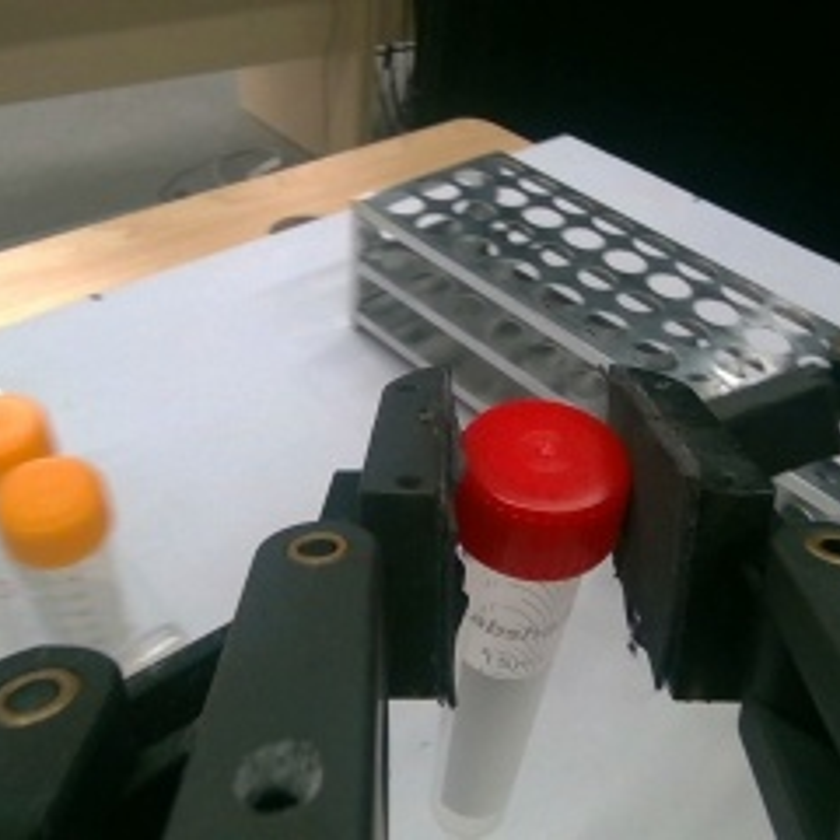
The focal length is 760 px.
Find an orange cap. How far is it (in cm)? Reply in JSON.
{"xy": [50, 512], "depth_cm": 14.5}
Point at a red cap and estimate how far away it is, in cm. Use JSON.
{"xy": [547, 481], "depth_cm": 9.6}
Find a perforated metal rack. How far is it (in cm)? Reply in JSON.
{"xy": [526, 288], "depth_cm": 31.0}
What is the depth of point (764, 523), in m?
0.08
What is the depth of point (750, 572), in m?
0.08
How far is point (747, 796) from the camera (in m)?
0.24
